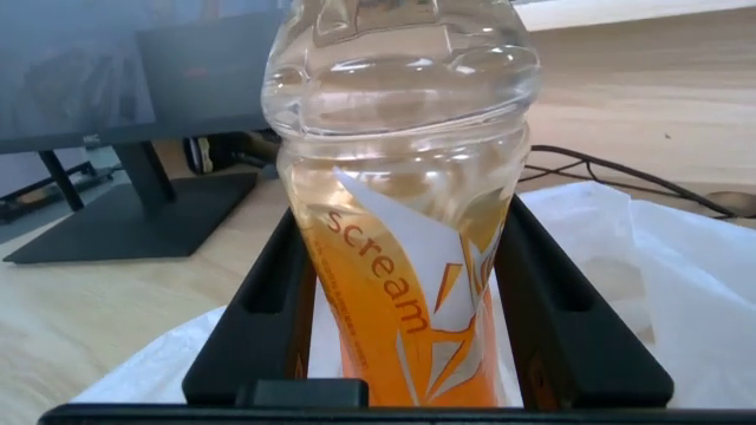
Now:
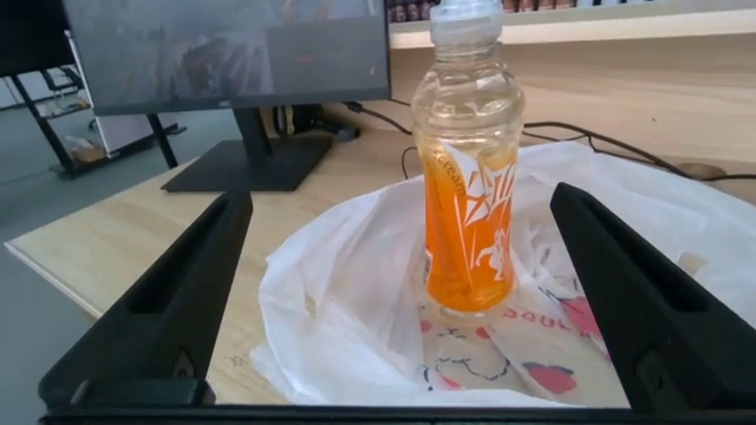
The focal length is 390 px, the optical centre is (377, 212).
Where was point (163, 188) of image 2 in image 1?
[8, 259]
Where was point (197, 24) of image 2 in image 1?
[40, 30]
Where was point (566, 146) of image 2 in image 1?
[583, 190]
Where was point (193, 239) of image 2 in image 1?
on the gripper
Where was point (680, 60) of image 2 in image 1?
[703, 55]
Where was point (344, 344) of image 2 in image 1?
out of view
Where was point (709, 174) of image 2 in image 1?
[752, 207]
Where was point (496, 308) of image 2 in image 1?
out of view
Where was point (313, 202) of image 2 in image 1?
[213, 274]
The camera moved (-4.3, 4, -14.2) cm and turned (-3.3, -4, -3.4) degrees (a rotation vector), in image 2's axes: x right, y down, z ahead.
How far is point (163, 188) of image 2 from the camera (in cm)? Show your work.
Match in image 1: (8, 259)
Lens distortion: small
Corrected for the turn = (8, 259) rotated by (3.3, 4, 3.4) degrees = (56, 214)
Shift in x = 56 - 163 = -107 px
Pixels from centre = 56 - 377 = -321 px
Depth = (focal length * move right - pixels from centre * move ahead) / shift = (390 * (-4.3) - (-321) * (-14.2)) / (-107) = (-1677 - 4558.2) / (-107) = -6235.2 / (-107) = 58.3 cm
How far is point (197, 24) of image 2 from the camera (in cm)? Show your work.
Match in image 1: (40, 30)
Lens distortion: small
Corrected for the turn = (40, 30) rotated by (3.3, 4, 3.4) degrees = (87, -6)
Shift in x = 87 - 197 = -110 px
Pixels from centre = 87 - 377 = -290 px
Depth = (focal length * move right - pixels from centre * move ahead) / shift = (390 * (-4.3) - (-290) * (-14.2)) / (-110) = (-1677 - 4118) / (-110) = -5795 / (-110) = 52.7 cm
